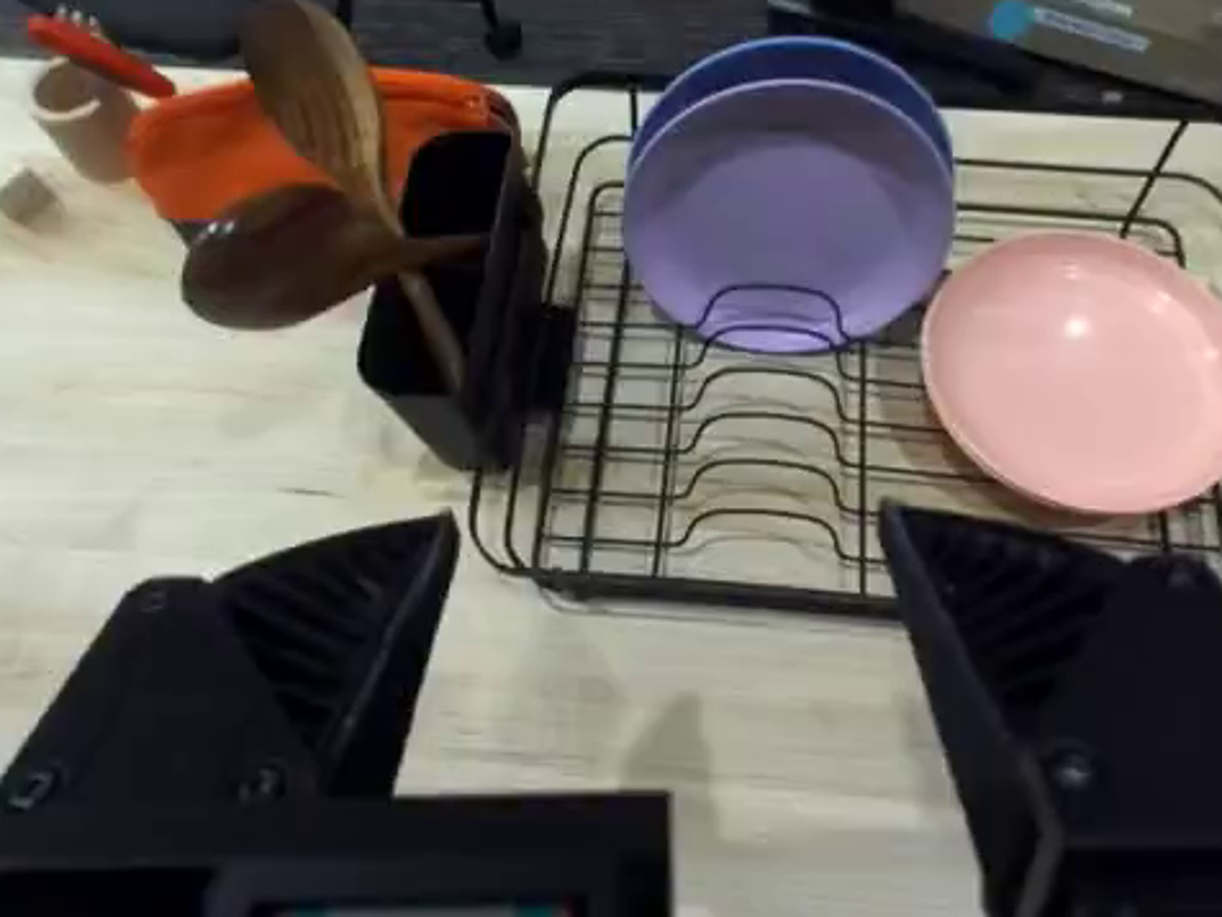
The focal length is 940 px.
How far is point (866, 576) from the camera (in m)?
0.503
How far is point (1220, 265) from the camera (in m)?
0.580
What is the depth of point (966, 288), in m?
0.532
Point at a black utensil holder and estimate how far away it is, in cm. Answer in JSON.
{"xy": [471, 196], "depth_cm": 51.3}
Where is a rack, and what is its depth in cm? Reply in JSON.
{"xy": [704, 476], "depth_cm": 53.2}
